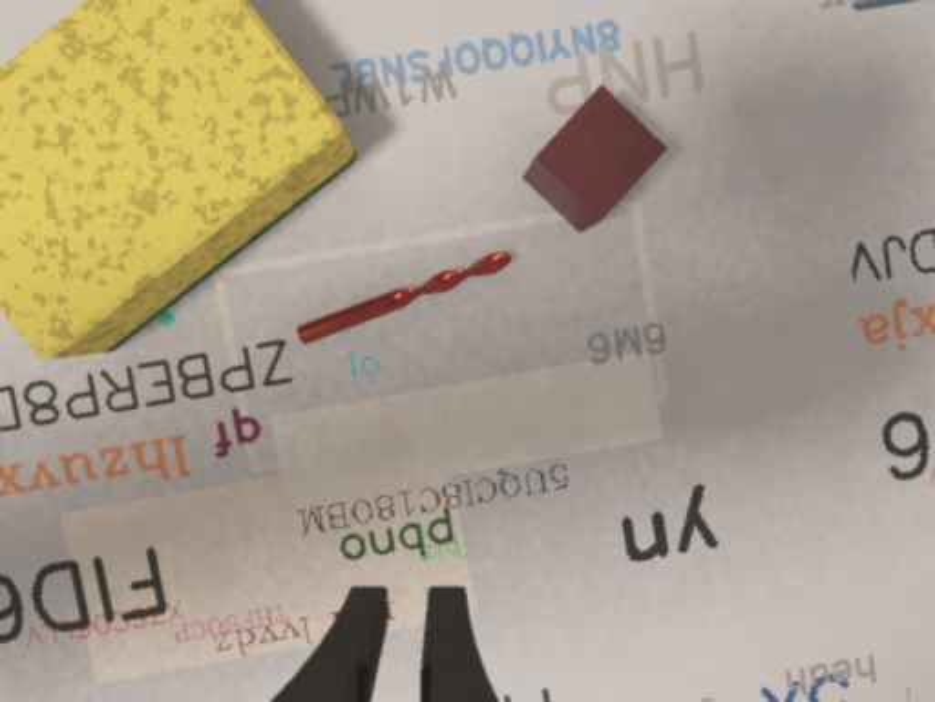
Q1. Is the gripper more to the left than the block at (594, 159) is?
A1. yep

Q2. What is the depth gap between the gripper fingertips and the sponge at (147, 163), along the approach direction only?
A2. 4.3 centimetres

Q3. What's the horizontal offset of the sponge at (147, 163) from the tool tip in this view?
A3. 7.5 centimetres to the left

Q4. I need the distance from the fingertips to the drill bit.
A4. 10.6 centimetres

